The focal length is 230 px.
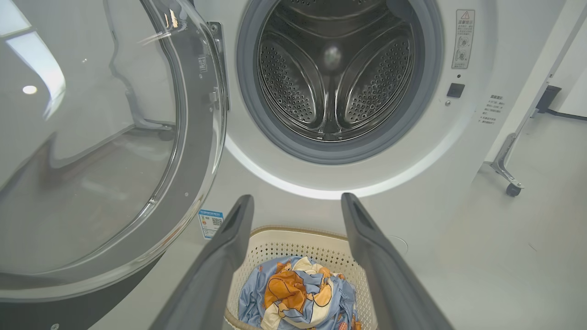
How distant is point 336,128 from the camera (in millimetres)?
401

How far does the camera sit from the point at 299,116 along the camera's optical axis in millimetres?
400

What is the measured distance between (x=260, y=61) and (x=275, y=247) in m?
0.345

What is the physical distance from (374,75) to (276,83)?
0.518 ft

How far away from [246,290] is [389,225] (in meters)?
0.295

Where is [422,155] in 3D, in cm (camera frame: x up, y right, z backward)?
(0.2, 21.2, -37.8)

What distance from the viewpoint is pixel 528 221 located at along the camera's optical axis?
72.6 centimetres

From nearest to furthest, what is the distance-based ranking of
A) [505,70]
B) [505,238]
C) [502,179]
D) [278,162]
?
1. [505,70]
2. [278,162]
3. [505,238]
4. [502,179]

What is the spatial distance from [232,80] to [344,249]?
1.211 ft

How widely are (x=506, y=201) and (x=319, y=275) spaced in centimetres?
84.9

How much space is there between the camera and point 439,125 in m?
0.354

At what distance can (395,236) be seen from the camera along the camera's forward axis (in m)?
0.463

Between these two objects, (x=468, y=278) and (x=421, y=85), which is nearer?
(x=421, y=85)

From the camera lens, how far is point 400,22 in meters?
0.306

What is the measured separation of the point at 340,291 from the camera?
1.268 feet

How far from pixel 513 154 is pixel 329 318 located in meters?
1.415

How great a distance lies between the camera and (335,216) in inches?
17.72

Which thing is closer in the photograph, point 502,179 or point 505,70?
point 505,70

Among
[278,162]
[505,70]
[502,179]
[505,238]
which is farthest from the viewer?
[502,179]

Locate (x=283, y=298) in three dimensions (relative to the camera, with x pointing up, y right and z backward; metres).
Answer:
(-0.236, -0.018, -0.374)

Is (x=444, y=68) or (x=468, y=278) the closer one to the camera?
(x=444, y=68)

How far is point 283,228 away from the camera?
17.58 inches

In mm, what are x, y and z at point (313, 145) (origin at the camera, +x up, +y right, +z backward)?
(21, 34, -403)
